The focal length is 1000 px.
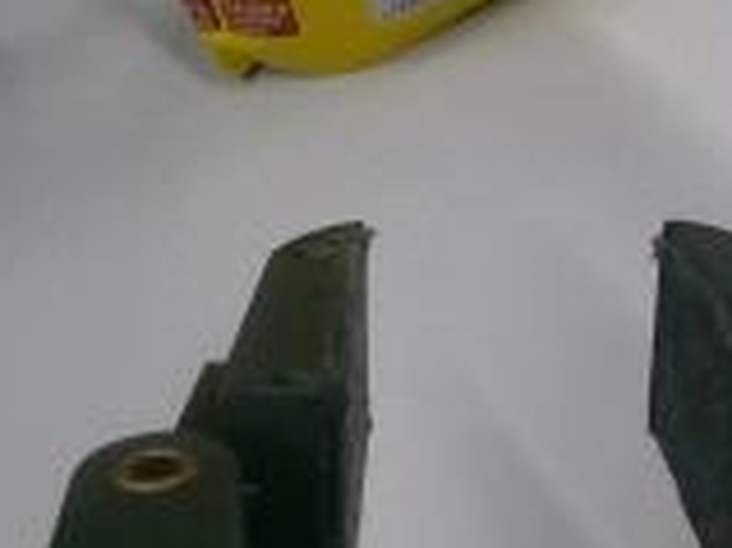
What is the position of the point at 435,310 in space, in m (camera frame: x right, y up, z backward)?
(0.013, -0.007, -0.178)

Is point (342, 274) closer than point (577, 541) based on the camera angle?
Yes

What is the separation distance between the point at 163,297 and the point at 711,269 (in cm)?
12.8

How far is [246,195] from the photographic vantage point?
0.206 meters

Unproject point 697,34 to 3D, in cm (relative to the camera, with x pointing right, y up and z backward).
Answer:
(6.8, 4.9, -20.0)

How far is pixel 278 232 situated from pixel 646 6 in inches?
3.60

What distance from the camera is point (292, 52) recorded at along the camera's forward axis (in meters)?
0.213

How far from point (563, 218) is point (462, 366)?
35 millimetres

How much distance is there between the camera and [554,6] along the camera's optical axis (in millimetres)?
216

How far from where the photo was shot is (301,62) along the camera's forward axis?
21.5cm

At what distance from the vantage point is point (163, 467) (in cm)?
7.3

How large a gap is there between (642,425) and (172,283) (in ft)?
0.309

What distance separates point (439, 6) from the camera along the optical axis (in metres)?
0.206

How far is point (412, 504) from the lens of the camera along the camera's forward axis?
0.517 ft

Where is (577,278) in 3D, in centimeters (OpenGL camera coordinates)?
(3.7, -0.1, -17.4)

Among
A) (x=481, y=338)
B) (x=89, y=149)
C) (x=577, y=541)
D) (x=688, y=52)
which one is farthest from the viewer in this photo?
(x=89, y=149)

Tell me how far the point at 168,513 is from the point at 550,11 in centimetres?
17.4

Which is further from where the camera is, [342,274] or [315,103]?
[315,103]

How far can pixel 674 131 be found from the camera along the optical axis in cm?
18.7

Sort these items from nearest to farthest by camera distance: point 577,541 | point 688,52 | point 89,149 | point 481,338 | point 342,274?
point 342,274
point 577,541
point 481,338
point 688,52
point 89,149

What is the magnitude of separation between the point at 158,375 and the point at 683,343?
0.116m

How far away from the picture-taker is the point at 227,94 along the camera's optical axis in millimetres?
226

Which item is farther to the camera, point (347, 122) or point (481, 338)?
point (347, 122)
